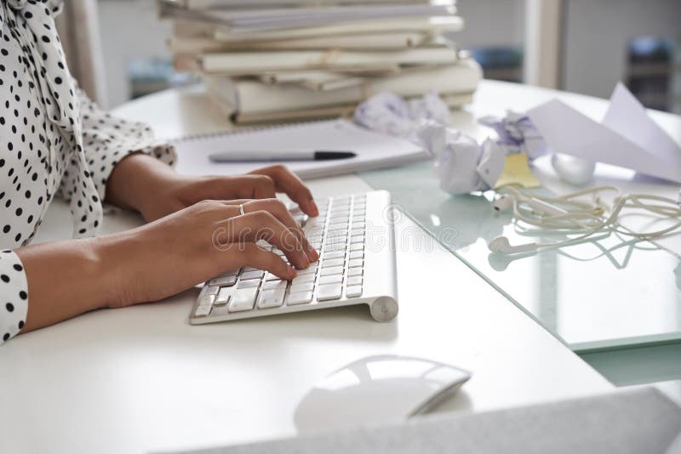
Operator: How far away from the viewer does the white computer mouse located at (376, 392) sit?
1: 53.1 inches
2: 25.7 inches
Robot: 2
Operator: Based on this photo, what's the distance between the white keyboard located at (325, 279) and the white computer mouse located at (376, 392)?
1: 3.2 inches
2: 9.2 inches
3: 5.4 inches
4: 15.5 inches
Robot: 3
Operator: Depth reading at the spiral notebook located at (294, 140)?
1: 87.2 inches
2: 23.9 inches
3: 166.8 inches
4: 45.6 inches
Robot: 4
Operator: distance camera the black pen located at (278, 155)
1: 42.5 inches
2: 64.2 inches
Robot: 1
